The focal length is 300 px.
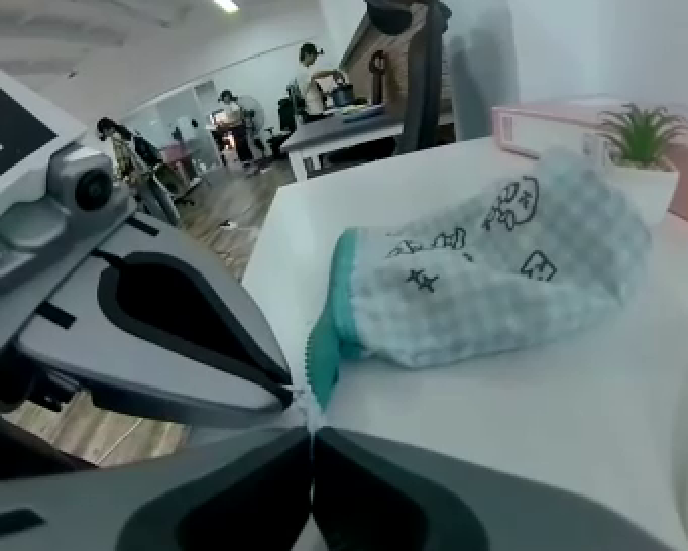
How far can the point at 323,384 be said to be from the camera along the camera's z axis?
141 mm

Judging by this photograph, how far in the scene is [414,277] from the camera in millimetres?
161

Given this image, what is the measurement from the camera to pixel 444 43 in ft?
2.47

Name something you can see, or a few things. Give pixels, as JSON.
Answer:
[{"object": "pouch", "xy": [487, 265]}]

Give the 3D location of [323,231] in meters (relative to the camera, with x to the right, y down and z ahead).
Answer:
(-0.020, -0.045, 0.304)

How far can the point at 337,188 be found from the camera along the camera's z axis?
408 mm

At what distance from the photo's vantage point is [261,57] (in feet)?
11.93

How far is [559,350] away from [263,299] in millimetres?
192

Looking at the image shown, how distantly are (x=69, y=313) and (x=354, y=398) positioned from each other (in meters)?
0.12

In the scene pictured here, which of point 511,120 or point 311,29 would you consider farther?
point 311,29

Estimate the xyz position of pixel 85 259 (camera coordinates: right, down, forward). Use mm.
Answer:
(-109, -7, 104)

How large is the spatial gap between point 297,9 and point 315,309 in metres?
4.90

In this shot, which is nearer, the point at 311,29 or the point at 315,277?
the point at 315,277

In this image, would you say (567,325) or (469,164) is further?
(469,164)

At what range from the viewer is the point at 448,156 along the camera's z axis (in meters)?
0.43

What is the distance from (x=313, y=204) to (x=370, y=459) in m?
0.33

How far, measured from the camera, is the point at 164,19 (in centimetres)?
302.9

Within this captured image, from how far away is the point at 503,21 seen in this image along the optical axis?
46.8 centimetres
